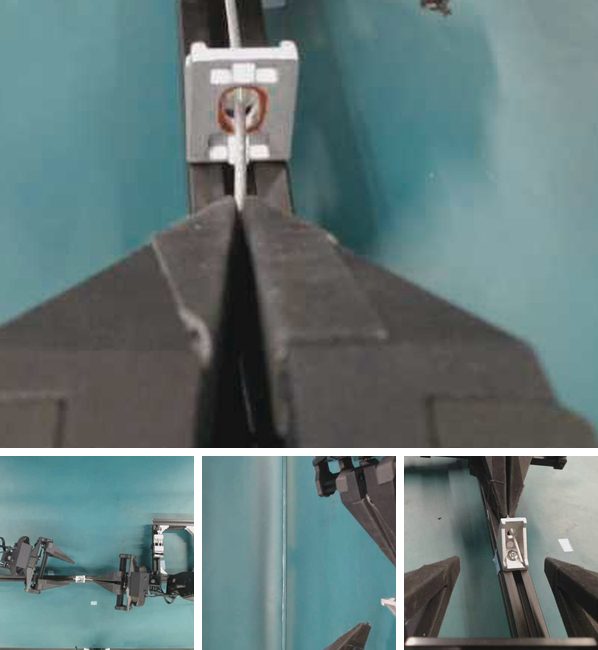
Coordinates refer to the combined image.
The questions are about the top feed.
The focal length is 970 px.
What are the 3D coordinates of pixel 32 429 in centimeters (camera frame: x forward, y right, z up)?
(7.1, -2.0, -1.5)

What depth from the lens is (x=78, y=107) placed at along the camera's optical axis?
24.0cm

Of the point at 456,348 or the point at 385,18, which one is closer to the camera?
the point at 456,348

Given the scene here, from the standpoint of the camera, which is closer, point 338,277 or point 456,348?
point 456,348

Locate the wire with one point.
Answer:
(240, 165)

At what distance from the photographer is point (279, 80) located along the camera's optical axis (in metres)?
0.172

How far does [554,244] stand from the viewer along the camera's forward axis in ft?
0.773

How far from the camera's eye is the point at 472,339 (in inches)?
3.38

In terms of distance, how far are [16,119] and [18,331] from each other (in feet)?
0.529

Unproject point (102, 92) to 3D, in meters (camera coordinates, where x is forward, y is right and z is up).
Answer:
(0.244, -0.050, 0.034)

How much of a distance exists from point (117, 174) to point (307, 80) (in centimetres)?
6.1

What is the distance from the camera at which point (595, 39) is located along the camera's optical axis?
284 mm

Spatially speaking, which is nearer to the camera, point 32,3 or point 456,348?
point 456,348

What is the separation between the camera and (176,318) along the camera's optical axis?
0.091 m

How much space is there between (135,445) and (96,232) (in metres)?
0.152

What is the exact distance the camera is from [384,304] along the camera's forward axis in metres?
0.096

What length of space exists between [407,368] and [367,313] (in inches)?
0.50

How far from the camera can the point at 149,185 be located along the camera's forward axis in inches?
8.97
